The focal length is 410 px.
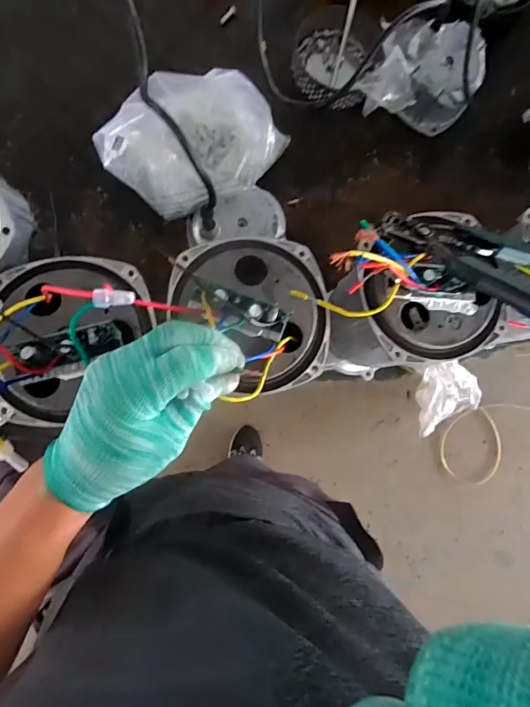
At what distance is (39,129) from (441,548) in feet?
5.22

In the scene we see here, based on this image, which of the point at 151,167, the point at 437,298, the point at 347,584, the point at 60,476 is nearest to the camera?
the point at 60,476

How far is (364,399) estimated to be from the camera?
140.7cm

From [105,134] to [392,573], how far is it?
1.50 metres

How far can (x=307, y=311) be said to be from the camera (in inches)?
13.66

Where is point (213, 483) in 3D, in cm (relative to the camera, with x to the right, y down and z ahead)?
(-5.5, 13.9, 43.8)

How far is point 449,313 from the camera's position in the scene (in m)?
0.36

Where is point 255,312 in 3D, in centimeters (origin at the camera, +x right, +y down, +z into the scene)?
(-0.7, -3.1, 30.9)

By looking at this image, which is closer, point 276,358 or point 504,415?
point 276,358

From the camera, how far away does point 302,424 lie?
1.40 meters

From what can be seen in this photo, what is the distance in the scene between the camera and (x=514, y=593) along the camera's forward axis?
135.2 cm

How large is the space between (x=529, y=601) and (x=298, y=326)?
153.7 centimetres

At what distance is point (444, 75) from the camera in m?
0.58

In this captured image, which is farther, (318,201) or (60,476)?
(318,201)

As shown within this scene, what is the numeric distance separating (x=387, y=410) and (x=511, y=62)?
1020 mm

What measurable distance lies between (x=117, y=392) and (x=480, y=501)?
5.024ft

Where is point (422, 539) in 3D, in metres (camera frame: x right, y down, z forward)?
(0.547, 0.647, 1.420)

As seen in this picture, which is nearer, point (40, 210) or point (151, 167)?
point (151, 167)

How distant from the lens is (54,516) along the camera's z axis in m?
0.27

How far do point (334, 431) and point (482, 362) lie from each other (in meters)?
0.67

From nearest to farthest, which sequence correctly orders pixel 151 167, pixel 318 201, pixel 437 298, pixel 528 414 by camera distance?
pixel 437 298 < pixel 151 167 < pixel 318 201 < pixel 528 414

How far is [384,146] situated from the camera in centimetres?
63.8

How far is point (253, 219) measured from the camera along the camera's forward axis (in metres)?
0.52
